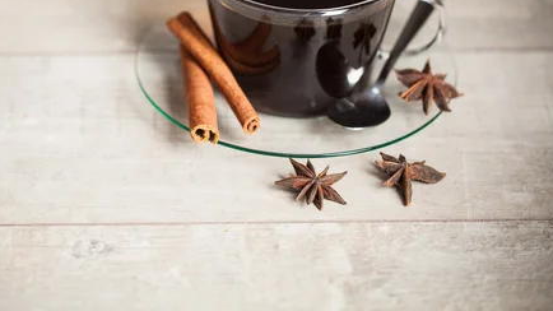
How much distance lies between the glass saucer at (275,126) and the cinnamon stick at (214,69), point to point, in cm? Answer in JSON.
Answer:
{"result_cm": 4.0}
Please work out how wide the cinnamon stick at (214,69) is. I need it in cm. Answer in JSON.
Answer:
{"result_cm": 1.0}
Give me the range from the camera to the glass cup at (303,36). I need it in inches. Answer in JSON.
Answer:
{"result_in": 20.7}
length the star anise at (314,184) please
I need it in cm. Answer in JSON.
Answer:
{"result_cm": 2.9}
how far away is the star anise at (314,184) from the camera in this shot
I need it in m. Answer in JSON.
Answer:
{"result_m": 0.524}
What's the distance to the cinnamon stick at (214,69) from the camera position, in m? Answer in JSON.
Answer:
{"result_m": 0.558}
